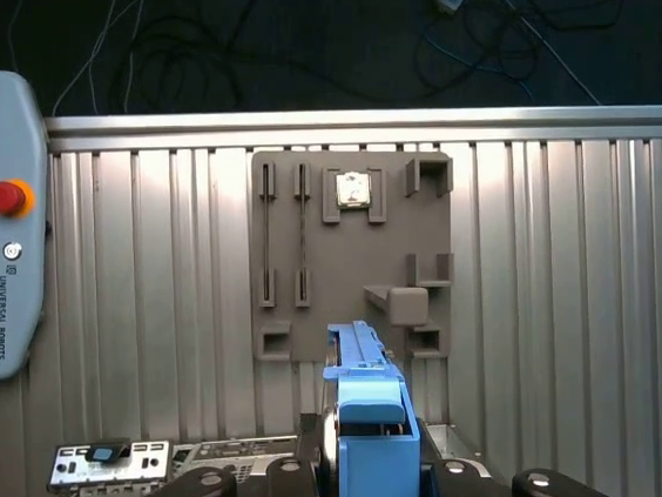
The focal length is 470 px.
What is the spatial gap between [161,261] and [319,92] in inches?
38.75

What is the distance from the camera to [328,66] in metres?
1.34

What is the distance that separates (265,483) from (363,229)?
0.39 m

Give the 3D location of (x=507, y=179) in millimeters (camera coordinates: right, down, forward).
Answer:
(192, -75, 503)

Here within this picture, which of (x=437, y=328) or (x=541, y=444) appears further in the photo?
(x=541, y=444)

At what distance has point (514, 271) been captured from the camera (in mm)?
500

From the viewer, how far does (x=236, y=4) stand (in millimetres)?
1329

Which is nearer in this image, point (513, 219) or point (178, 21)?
point (513, 219)

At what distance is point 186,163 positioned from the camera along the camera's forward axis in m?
0.49

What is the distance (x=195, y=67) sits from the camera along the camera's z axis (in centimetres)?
132.6

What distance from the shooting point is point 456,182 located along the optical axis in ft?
1.64

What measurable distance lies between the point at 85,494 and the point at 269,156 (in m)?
0.34

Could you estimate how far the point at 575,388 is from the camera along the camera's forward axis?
498 mm

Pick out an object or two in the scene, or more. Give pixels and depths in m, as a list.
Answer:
- disk [330, 440]: 0.121 m
- ribbed metal table [567, 274]: 0.502 m
- grey fixture plate [352, 250]: 0.483 m

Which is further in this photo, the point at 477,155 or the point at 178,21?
the point at 178,21

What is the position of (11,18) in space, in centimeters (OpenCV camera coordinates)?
(-90.4, -65.0, 131.3)

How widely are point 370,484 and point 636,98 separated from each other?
5.414 ft

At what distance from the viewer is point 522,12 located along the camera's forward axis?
4.499 ft
